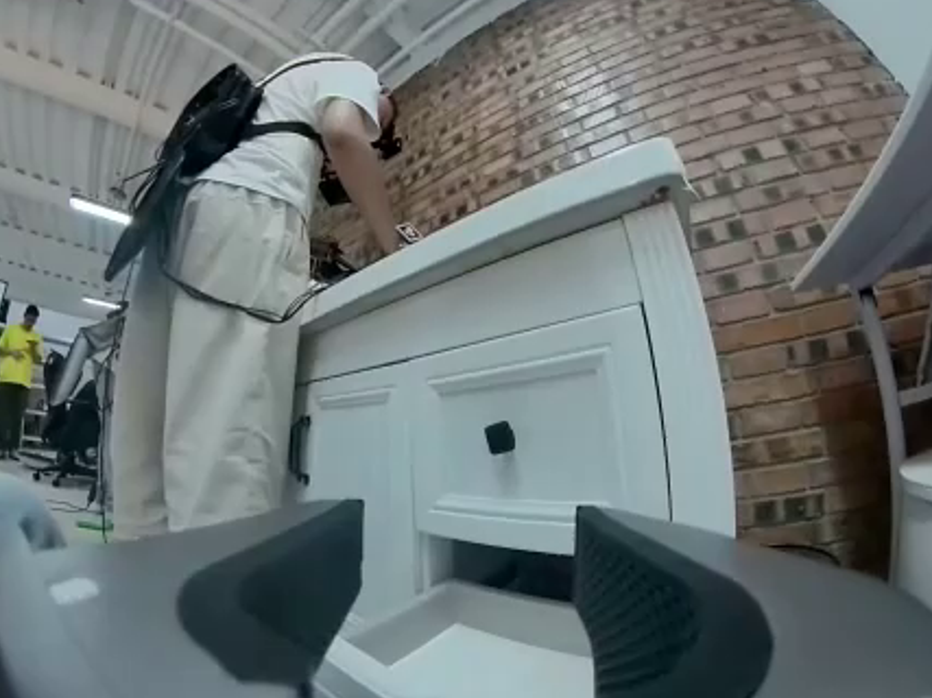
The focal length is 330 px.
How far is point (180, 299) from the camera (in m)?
0.474
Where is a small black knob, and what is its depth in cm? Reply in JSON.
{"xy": [498, 435], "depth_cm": 31.9}
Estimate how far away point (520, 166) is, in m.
1.002
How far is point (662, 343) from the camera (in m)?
0.256
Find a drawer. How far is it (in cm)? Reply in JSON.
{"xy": [566, 395], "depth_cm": 30.1}
